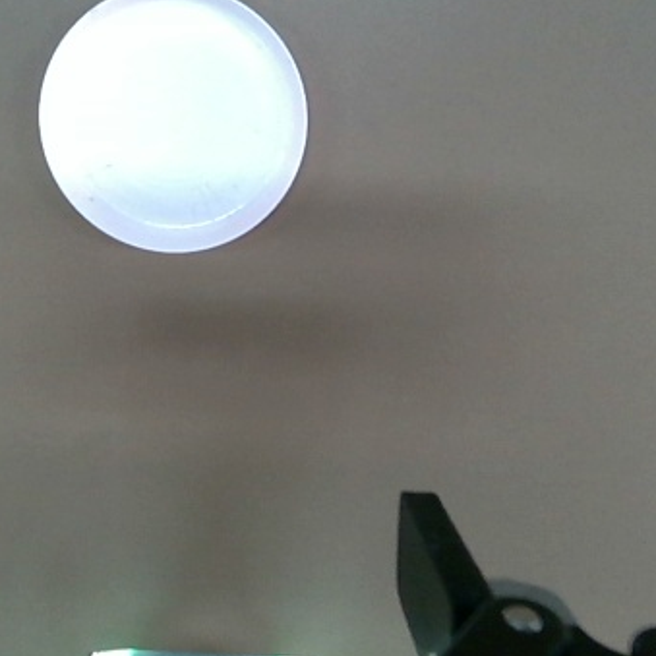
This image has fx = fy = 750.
Planning a pinch grasp: is the white plate at <173, 117> narrower than the 40 cm finger gap? Write 1 for yes and 0 for no. Answer: 1
